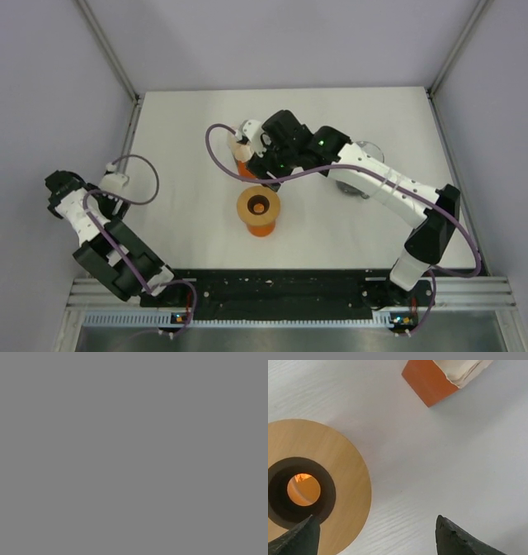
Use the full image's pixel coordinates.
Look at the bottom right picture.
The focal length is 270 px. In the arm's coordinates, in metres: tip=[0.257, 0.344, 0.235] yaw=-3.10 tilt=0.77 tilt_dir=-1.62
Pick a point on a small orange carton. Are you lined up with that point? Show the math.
Small orange carton: at (430, 374)
Where the gripper would land, going straight down: (370, 500)
Error right in the image ≈ 0.059 m
Error up in the image ≈ 0.114 m
Image right, in the arm's axes = (cos(yaw), sin(yaw)) = (cos(-3.10), sin(-3.10)) = (-0.999, -0.042)
Image up, in the arm's axes = (-sin(yaw), cos(yaw)) = (0.042, -0.999)
Move = error right · image right + error up · image up = 0.059 · (-0.999, -0.042) + 0.114 · (0.042, -0.999) = (-0.054, -0.116) m
Goal = tip + move = (0.257, 0.344) + (-0.054, -0.116) = (0.203, 0.228) m
Length of the move = √((-0.054)² + (-0.116)²) = 0.128 m
Lined up (within 0.02 m)? 0.128 ≥ 0.02, so no
